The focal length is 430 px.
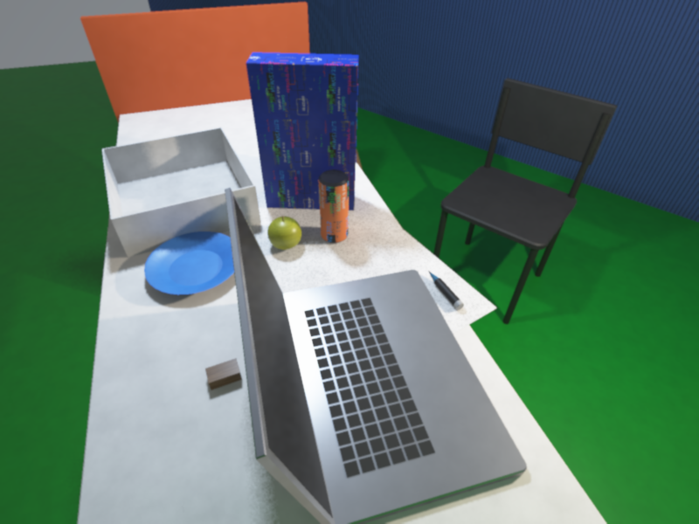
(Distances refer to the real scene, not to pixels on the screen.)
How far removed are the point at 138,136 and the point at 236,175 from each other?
36.2 centimetres

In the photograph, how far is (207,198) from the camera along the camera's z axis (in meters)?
0.790

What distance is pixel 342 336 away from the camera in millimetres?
651

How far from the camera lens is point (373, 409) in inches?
22.29

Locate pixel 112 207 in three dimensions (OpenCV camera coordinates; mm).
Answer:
(-424, -98, 773)

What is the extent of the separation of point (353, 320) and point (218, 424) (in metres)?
0.241

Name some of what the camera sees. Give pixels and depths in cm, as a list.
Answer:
- laptop (362,392): 58.2 cm
- bin (172,182): 97.3 cm
- can (334,205): 76.7 cm
- block (223,374): 59.5 cm

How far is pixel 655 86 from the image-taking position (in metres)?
2.253

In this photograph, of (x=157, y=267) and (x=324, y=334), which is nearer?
(x=324, y=334)

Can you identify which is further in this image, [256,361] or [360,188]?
[360,188]

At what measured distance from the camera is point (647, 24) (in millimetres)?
2142

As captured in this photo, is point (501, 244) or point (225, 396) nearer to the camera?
point (225, 396)

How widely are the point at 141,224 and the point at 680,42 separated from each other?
258.6cm

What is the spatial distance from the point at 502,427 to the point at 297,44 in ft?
3.821

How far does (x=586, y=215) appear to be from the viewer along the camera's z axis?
2.493 meters

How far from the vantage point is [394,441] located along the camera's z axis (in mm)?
534

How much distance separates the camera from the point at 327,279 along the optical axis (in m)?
0.759

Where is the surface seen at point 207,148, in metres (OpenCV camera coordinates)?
(-0.331, -0.266, 1.008)
